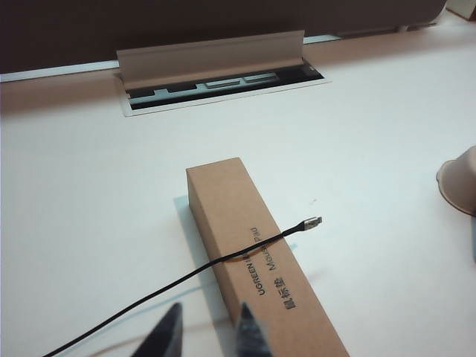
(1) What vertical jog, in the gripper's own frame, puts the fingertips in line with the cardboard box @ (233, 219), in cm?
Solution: down: 12.0
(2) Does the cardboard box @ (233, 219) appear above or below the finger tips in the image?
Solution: above
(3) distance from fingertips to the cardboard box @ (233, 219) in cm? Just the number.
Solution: 24.4
